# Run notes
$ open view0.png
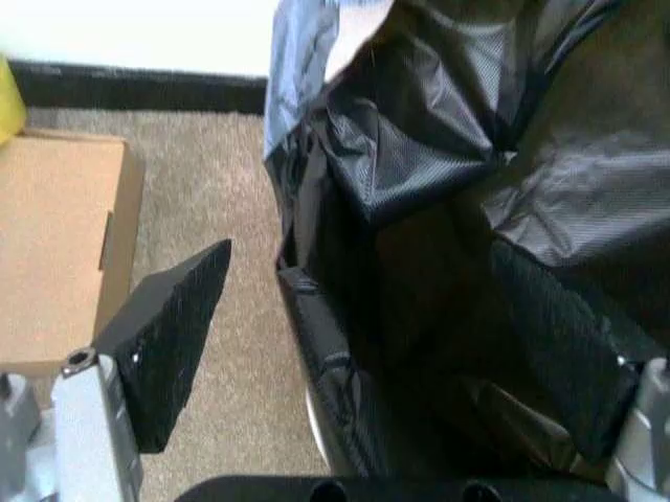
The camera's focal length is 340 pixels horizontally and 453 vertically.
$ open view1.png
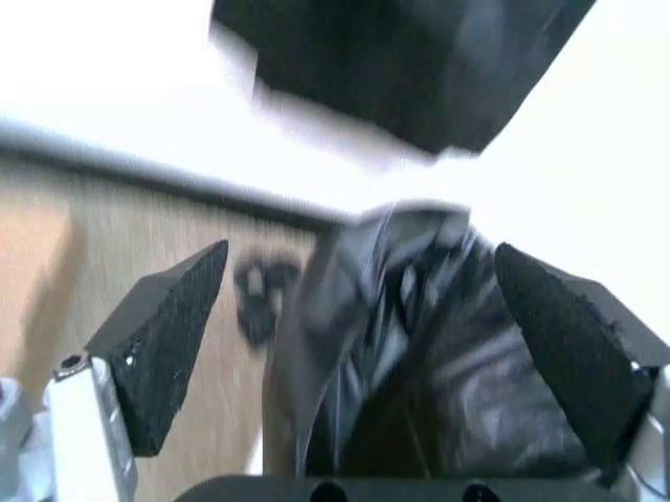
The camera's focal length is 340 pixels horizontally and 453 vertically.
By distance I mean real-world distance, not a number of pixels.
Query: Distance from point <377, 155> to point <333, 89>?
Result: roughly 15.1 centimeters
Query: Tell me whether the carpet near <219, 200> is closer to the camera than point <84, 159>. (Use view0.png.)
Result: No
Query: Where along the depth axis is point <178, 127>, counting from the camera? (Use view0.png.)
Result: That's 46.2 centimeters.
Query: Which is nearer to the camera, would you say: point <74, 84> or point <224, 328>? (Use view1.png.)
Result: It looks like point <74, 84> is nearer.
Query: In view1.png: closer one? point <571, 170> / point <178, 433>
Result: Point <178, 433> is closer.
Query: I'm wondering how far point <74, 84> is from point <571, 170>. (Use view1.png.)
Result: They're about 71.5 centimeters apart.
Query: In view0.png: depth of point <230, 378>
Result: Close to 37.7 centimeters.
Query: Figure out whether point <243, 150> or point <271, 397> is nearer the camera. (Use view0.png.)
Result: Looks like point <271, 397>.
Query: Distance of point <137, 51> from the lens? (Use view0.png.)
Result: It's 39.6 centimeters away.
